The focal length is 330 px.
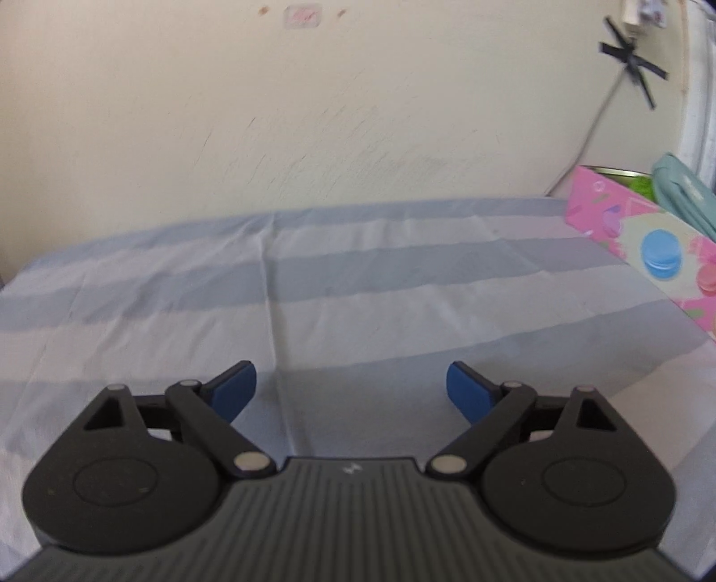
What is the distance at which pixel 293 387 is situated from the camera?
158 mm

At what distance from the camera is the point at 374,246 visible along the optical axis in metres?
0.27

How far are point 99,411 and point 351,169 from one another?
0.33m

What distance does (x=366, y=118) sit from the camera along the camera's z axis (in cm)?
31.4

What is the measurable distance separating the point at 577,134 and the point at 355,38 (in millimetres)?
332

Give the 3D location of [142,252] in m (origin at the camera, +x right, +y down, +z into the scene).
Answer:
(-0.204, -0.038, 0.281)

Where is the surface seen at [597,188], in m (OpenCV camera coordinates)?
(0.260, -0.108, 0.268)

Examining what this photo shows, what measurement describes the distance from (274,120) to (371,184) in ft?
0.42

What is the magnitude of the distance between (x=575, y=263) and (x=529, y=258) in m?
0.05

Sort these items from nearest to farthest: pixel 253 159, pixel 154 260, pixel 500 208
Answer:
pixel 154 260 → pixel 253 159 → pixel 500 208

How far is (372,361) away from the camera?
0.17 metres

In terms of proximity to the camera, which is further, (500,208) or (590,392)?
(500,208)

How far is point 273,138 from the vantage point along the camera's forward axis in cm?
30.9

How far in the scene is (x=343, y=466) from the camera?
60 millimetres

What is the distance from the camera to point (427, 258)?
0.836ft

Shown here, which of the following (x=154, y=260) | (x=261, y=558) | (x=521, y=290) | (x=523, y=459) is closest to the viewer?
(x=261, y=558)

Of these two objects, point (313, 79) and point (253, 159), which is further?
point (253, 159)

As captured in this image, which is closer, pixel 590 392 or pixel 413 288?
pixel 590 392

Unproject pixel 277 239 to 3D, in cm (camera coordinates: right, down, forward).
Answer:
(-6.5, -4.6, 29.0)

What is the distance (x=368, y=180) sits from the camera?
357mm

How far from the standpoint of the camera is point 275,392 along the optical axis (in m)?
0.15

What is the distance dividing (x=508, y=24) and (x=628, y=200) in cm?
23.8

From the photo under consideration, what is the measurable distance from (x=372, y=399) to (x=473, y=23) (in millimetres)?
381
